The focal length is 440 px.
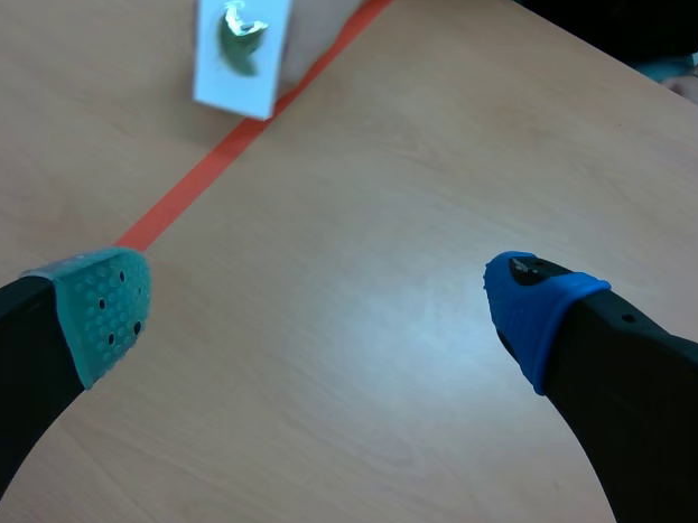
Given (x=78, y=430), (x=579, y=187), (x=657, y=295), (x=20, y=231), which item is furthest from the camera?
(x=579, y=187)

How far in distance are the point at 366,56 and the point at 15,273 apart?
14.02 inches

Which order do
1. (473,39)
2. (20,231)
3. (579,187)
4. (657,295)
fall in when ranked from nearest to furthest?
(20,231) → (657,295) → (579,187) → (473,39)

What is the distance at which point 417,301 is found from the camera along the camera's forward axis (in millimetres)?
342

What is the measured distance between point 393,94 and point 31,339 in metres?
0.40

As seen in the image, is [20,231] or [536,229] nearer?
[20,231]

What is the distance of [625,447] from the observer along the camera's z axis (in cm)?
7.3

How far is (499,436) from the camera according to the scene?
31.1 cm

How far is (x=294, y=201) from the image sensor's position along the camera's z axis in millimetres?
359

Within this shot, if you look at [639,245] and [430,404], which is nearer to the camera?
[430,404]

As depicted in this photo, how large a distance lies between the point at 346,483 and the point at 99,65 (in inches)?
15.48

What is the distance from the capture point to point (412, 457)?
0.30 meters

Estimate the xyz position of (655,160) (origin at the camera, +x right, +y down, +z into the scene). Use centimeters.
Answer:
(33.0, -10.9, 45.7)

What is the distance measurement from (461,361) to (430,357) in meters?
0.02

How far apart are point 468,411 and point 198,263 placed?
0.735 feet

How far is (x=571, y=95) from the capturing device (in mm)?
474

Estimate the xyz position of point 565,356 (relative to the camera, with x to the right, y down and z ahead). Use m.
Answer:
(0.045, 0.020, 0.089)

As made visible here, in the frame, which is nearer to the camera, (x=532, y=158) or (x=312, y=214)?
(x=312, y=214)

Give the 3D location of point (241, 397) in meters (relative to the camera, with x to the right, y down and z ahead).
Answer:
(-0.071, 0.090, 0.293)

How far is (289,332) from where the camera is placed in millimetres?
315

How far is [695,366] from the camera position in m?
0.06

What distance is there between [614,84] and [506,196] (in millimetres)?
241

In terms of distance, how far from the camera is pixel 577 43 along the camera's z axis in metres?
0.52
